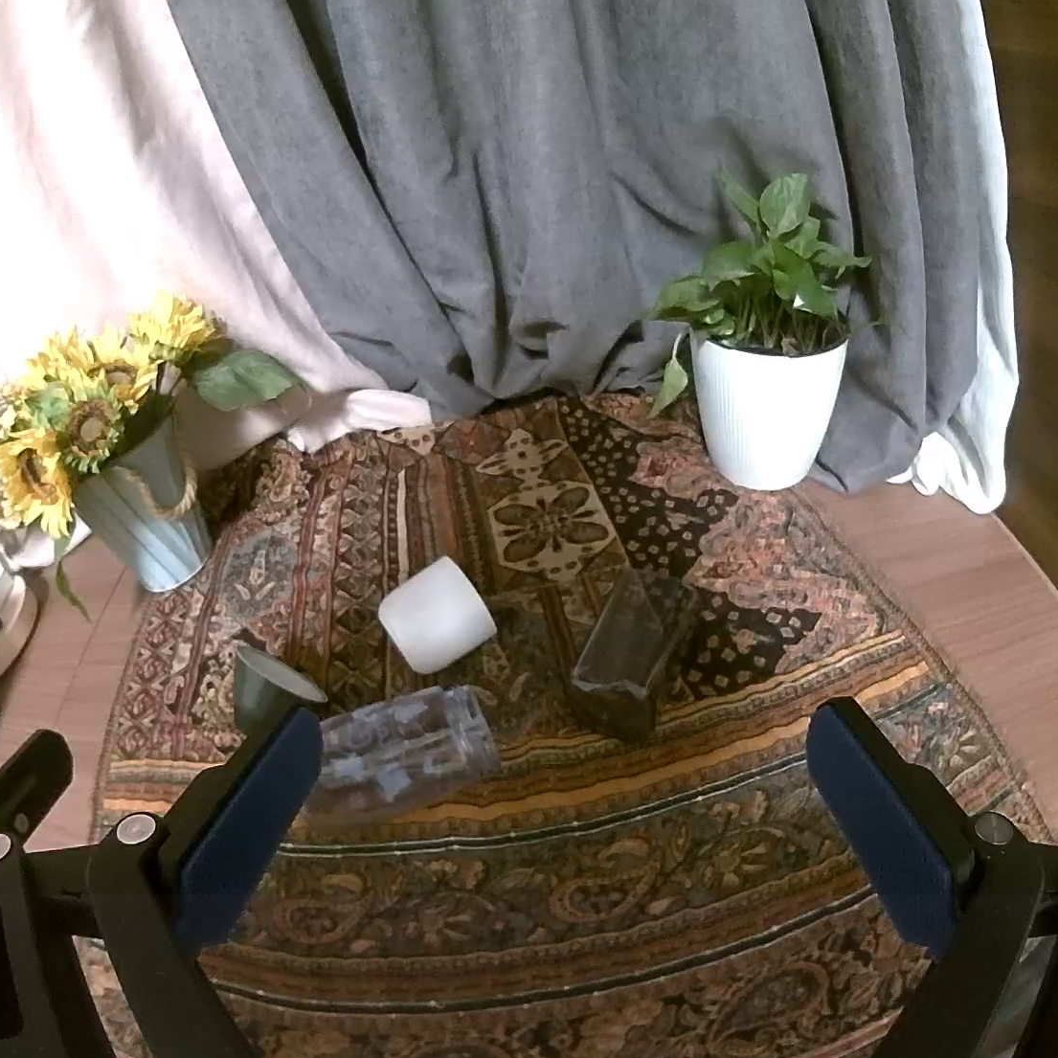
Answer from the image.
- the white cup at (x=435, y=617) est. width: 0.067 m.
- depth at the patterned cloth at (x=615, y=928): 0.268 m.
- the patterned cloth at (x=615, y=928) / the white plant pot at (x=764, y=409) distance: 0.398 m.
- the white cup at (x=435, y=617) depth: 0.388 m.
